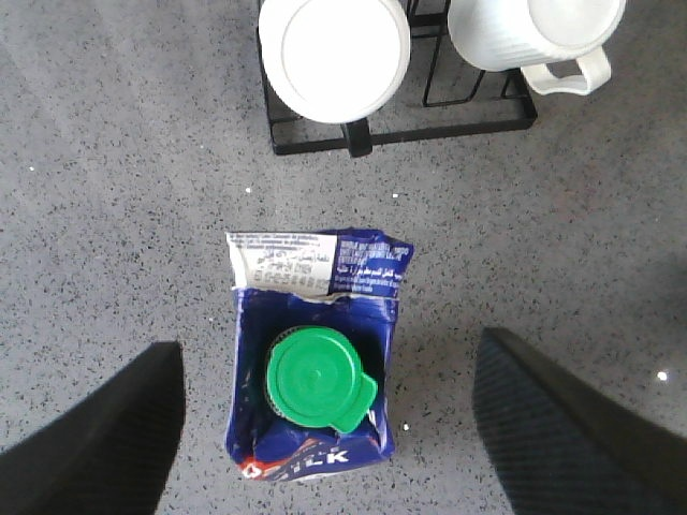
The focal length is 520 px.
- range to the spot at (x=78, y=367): 35.7 centimetres.
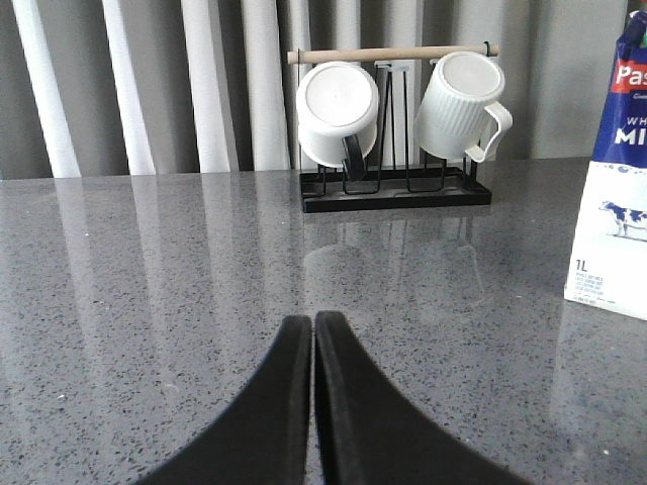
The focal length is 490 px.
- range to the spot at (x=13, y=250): 51.0 centimetres.
